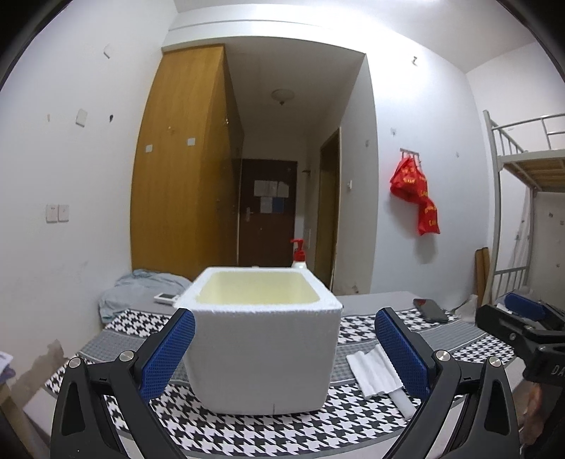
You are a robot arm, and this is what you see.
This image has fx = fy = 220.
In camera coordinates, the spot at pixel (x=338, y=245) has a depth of 226.5 cm.
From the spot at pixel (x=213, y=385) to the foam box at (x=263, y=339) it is 9.1 cm.
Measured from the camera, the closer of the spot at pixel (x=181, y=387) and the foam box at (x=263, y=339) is the foam box at (x=263, y=339).
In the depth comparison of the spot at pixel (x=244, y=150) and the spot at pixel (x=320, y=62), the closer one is the spot at pixel (x=320, y=62).
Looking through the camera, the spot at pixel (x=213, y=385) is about 20.4 cm away.
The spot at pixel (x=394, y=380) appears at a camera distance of 26.4 cm.
